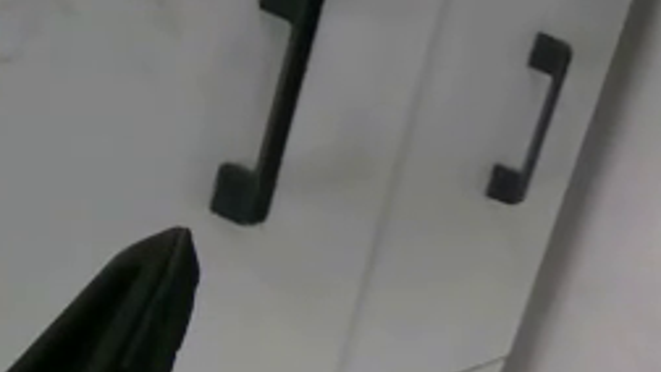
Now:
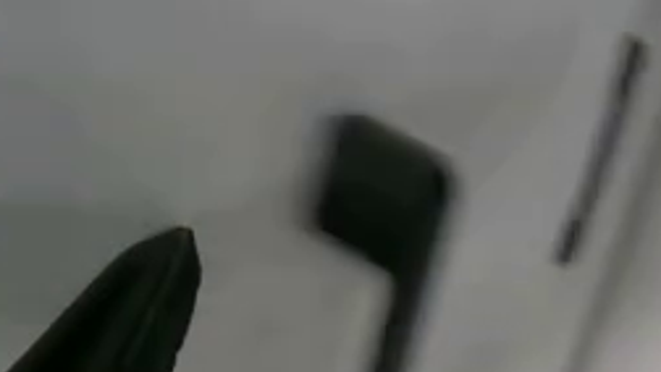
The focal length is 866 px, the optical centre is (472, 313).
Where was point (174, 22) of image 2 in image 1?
out of view
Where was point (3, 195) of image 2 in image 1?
[225, 18]
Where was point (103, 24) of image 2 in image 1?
out of view
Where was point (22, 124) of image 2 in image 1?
out of view
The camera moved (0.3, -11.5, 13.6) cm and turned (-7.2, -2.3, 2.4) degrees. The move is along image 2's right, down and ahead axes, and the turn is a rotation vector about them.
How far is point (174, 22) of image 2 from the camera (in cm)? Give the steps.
Match in image 1: out of view, so can't triangulate
Depth ≈ 16.1 cm
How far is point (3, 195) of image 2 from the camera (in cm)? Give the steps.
Match in image 1: (225, 18)
Lens distortion: small
With the camera's turn undone = (225, 18) rotated by (7.2, 2.3, -2.4) degrees = (236, -95)
Disparity in y = -95 − 195 = -290 px
Pixels from centre = -95 − 313 = -408 px
Depth = (focal length × move down − pixels from centre × move ahead) / disparity = (866 × (-11.5) − (-408) × 13.6) / (-290) = (-9959 − (-5548.8)) / (-290) = -4410.2 / (-290) = 15.2 cm
